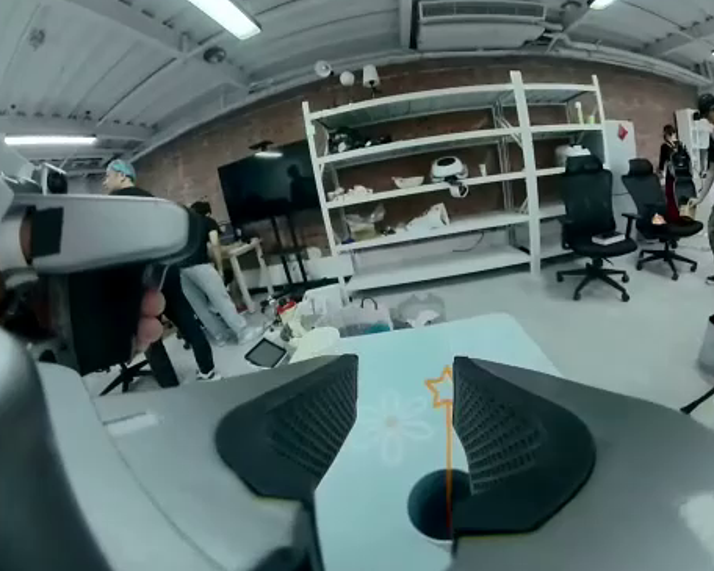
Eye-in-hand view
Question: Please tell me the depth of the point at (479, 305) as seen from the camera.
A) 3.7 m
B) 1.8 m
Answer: B

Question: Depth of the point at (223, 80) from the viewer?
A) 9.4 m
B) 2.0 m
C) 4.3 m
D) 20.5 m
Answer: B

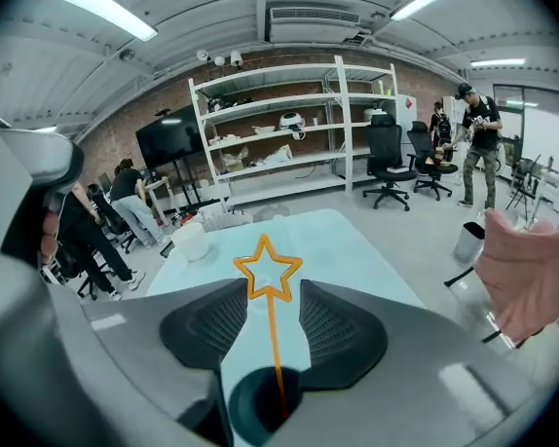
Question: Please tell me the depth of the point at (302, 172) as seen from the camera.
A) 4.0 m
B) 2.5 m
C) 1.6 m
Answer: B

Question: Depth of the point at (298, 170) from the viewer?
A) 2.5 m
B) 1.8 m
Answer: A

